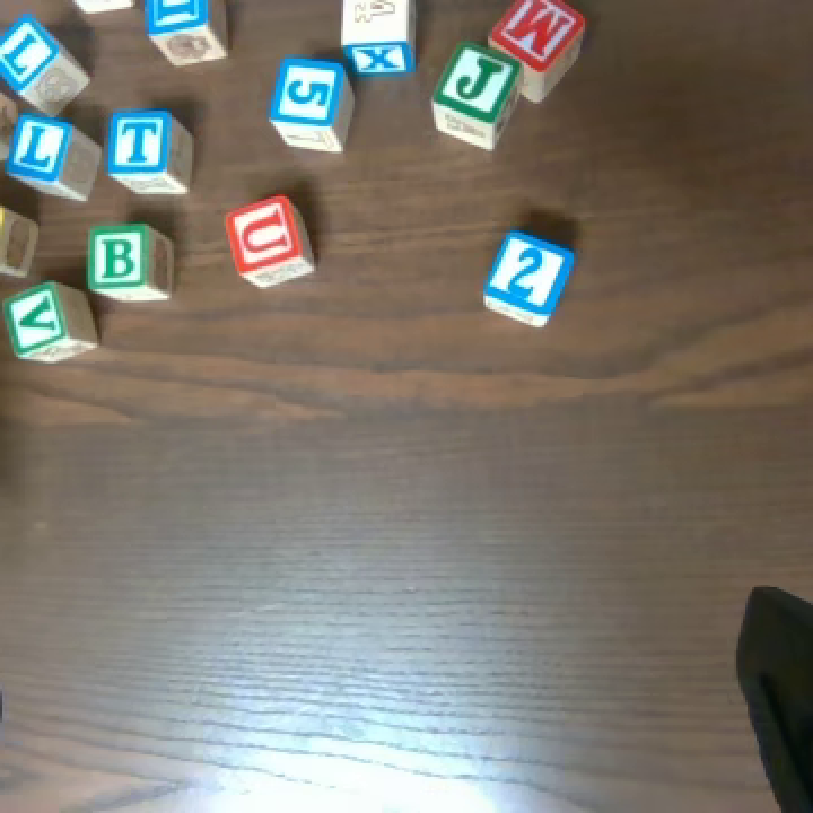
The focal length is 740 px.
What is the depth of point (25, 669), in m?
0.377
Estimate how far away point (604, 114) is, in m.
0.333
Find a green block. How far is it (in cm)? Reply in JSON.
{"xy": [475, 86], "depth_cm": 31.4}
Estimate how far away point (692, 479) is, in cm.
31.9
